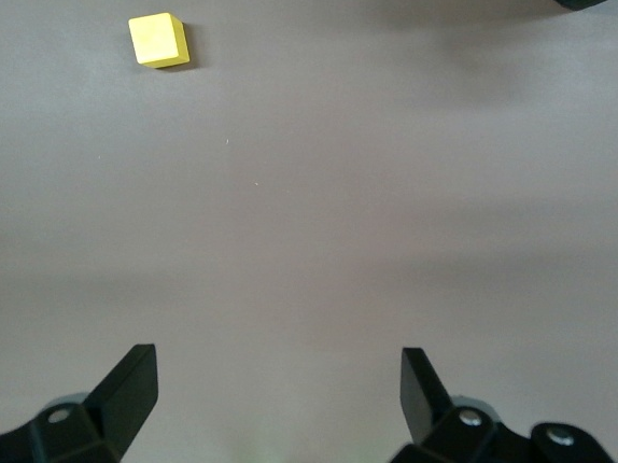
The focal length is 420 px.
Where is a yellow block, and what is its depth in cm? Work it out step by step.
Position in the image: (158, 37)
Edges: (154, 15), (164, 65)
Span in pixels = √((164 - 154)² + (65 - 15)²) = 51 px
Physical span ≈ 5.5 cm
Depth = focal length × physical span / span in pixels = 420 × 5.5 / 51 = 45.3 cm
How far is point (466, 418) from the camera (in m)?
0.103
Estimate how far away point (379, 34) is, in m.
0.517
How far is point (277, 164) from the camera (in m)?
0.551
